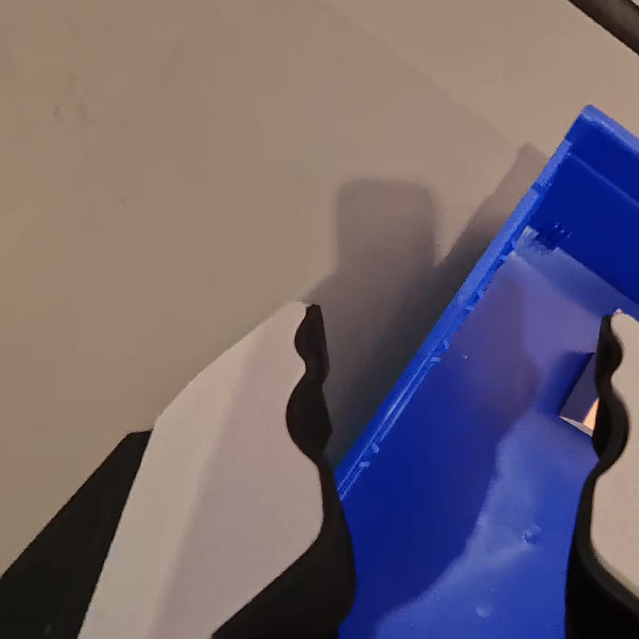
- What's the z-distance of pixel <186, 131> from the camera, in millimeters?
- That's 305 mm.
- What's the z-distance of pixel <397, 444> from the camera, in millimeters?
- That's 282 mm.
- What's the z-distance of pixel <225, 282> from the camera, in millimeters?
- That's 299 mm.
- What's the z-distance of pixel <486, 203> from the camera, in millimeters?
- That's 287 mm.
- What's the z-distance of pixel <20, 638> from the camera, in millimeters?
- That's 68 mm.
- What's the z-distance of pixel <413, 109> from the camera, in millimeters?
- That's 294 mm.
